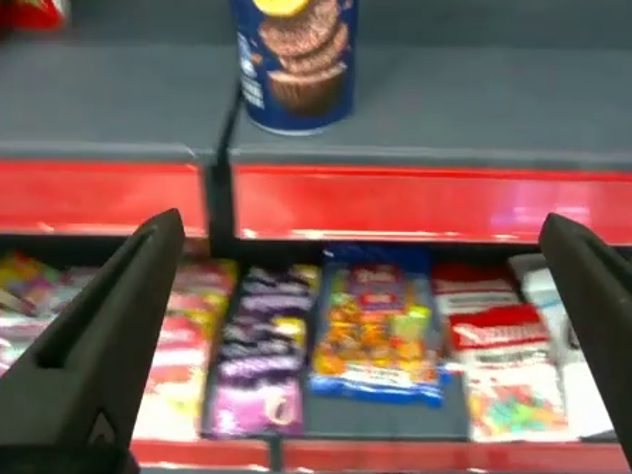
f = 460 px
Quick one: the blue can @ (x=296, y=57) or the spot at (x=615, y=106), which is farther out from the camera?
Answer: The spot at (x=615, y=106).
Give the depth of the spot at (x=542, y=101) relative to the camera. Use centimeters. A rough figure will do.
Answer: 29 centimeters.
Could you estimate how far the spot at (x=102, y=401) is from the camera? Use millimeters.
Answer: 79 millimeters.
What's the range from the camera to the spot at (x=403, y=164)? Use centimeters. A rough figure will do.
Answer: 25 centimeters.
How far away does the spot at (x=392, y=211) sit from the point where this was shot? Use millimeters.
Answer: 249 millimeters.
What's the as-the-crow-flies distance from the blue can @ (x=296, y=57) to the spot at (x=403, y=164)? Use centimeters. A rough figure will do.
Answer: 8 centimeters.
